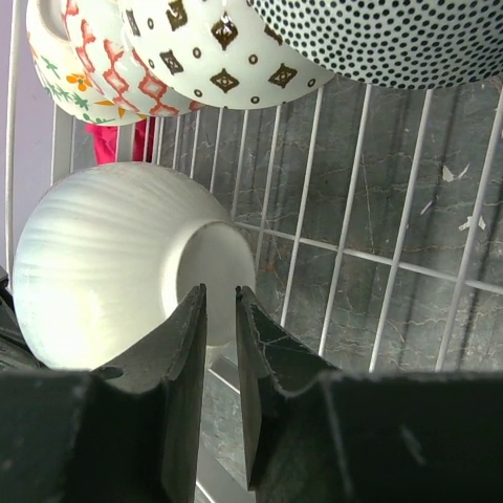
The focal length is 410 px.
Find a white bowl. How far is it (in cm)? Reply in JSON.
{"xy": [124, 236], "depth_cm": 16.0}
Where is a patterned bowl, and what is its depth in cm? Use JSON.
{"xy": [210, 49], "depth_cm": 14.7}
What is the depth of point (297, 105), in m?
0.260
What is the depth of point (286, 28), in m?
0.113
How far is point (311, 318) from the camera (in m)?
0.254
